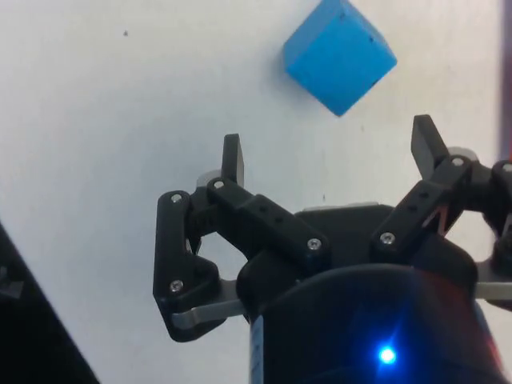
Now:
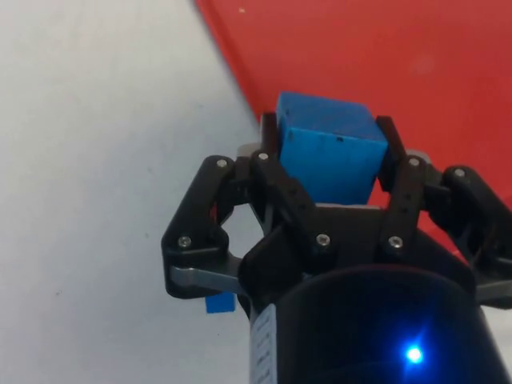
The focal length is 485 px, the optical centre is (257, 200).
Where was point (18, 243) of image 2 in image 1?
[189, 173]
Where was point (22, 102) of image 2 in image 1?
[268, 21]
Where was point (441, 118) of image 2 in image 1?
out of view
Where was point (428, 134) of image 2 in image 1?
out of view
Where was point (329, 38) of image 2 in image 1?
out of view
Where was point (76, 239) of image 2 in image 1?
[250, 183]
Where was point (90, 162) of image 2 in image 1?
[306, 105]
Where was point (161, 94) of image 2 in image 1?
[419, 49]
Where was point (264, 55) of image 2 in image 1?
out of view
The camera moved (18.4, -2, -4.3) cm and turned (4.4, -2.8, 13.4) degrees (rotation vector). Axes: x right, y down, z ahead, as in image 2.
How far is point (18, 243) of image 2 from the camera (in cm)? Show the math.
Match in image 1: (189, 173)
Lens distortion: small
Corrected for the turn = (189, 173) rotated by (-4.4, 2.8, -13.4) degrees = (213, 224)
Shift in x = 213 - 18 = 195 px
Pixels from centre = 213 - 257 = -44 px
Depth = (focal length × move right - pixels from centre × move ahead) / shift = (485 × 18.4 - (-44) × (-4.3)) / 195 = (8924 - 189.2) / 195 = 8734.8 / 195 = 44.8 cm
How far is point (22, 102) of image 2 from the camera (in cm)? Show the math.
Match in image 1: (268, 21)
Lens distortion: small
Corrected for the turn = (268, 21) rotated by (-4.4, 2.8, -13.4) degrees = (254, 61)
Shift in x = 254 - 22 = 232 px
Pixels from centre = 254 - 257 = -3 px
Depth = (focal length × move right - pixels from centre × move ahead) / shift = (485 × 18.4 - (-3) × (-4.3)) / 232 = (8924 - 12.9) / 232 = 8911.1 / 232 = 38.4 cm
